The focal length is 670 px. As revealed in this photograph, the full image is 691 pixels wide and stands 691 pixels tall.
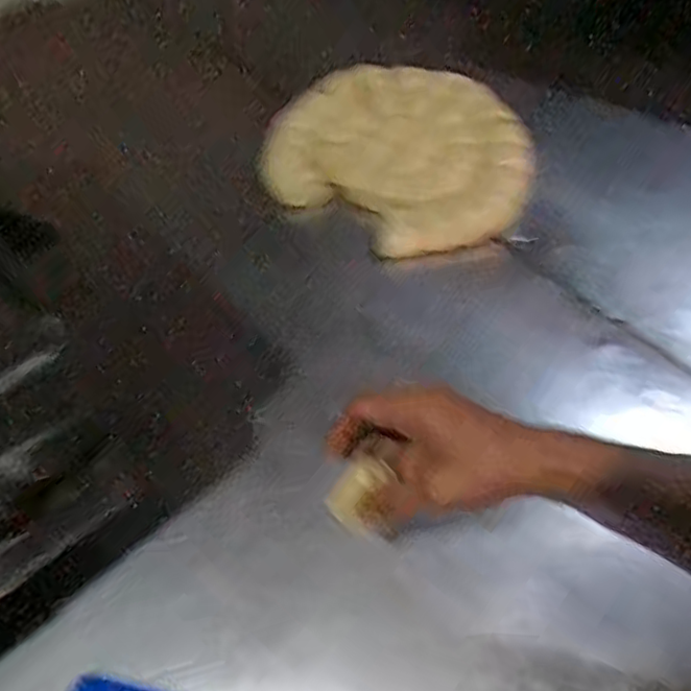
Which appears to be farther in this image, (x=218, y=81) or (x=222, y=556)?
(x=218, y=81)

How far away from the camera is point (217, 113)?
2.284 ft

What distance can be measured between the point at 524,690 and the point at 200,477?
0.928ft

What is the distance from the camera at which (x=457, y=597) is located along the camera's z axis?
19.35 inches

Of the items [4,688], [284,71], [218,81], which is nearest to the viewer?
[4,688]

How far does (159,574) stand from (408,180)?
1.560 feet

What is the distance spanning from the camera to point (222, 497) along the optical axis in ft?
1.730

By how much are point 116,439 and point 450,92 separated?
0.541 meters

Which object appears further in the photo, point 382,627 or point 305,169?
point 305,169

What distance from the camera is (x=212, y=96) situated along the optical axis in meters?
0.698

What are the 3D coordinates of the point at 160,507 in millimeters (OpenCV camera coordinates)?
(-147, 129, 530)

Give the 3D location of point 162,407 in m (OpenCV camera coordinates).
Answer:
(-0.146, 0.050, 0.533)

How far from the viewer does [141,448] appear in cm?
53.1

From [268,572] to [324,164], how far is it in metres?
0.451

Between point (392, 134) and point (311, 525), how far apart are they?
1.538 ft

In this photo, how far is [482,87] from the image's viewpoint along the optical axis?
0.768 m

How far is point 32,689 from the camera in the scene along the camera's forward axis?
1.562ft

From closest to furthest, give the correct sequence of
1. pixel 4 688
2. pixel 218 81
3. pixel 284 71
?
pixel 4 688
pixel 218 81
pixel 284 71

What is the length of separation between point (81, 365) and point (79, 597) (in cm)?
17.6

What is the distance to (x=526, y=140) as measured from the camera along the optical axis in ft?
2.403

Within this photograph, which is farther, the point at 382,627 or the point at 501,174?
the point at 501,174

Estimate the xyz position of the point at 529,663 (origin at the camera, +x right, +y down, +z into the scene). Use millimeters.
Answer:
(130, 224, 471)

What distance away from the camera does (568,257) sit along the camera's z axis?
2.609 ft
